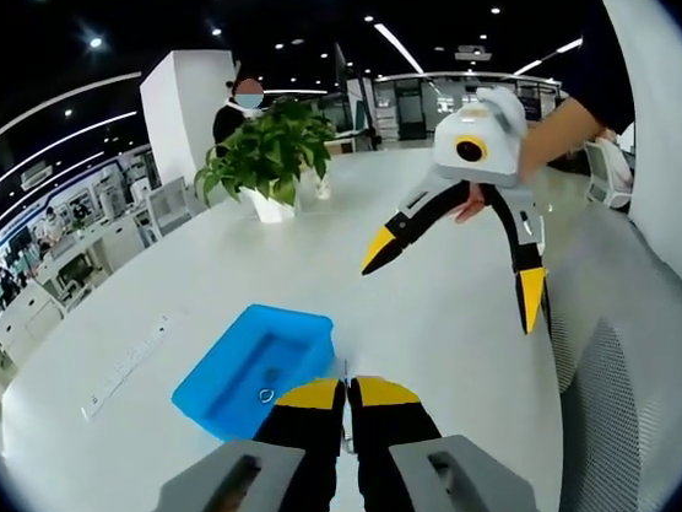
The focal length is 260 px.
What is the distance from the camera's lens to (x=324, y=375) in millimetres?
266

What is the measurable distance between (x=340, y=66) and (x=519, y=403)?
1.981 m

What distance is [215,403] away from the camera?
0.239 meters

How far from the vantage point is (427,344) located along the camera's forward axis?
278 millimetres

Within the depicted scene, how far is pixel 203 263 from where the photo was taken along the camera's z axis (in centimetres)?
58.3

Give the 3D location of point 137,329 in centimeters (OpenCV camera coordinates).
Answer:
(-40.3, 14.3, 38.0)

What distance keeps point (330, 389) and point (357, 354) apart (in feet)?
0.655

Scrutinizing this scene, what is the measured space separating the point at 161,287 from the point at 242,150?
38.9 cm

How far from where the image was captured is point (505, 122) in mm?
158

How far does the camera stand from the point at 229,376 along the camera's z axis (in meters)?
0.269

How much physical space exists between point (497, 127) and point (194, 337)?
0.463 m

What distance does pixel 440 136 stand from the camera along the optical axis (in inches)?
7.21

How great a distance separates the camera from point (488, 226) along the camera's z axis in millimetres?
495

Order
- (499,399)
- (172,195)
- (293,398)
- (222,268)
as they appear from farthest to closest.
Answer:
1. (172,195)
2. (222,268)
3. (499,399)
4. (293,398)

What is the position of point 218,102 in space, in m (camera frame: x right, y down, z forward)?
(-1.602, -2.014, 2.686)

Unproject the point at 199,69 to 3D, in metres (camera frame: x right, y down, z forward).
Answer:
(-1.798, -2.366, 2.268)

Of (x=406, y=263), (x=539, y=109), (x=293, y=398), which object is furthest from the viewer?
(x=539, y=109)

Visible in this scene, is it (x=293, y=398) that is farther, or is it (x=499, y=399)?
(x=499, y=399)

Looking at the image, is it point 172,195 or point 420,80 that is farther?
point 420,80

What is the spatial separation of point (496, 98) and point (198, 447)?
1.433 feet

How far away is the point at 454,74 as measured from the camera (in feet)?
14.170

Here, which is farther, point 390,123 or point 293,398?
point 390,123

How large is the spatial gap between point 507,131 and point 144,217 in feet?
10.195
